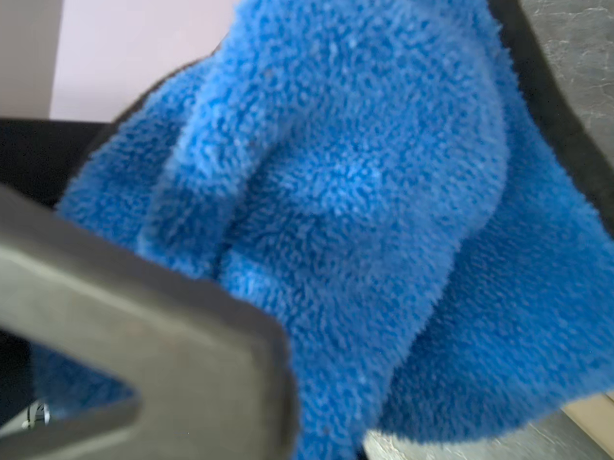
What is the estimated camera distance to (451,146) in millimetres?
62

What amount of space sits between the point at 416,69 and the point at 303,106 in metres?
0.021

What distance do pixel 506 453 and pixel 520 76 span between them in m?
0.199

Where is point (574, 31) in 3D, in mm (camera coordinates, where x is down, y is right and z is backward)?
(-152, 217, -274)

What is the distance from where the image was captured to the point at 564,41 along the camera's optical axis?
10.95 inches

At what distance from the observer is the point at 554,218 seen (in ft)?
0.250

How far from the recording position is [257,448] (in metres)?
0.040

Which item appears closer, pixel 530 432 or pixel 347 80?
pixel 347 80

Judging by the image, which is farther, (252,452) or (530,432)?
(530,432)

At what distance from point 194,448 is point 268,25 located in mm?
56

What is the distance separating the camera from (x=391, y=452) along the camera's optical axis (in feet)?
0.720

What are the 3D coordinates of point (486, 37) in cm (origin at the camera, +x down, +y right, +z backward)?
(-3.7, 3.6, -6.7)

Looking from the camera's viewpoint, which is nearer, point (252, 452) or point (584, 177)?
point (252, 452)

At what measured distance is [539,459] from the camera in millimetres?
189

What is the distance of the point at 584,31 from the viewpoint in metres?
0.271

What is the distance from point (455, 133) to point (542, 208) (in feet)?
0.101

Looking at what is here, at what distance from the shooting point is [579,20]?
273mm
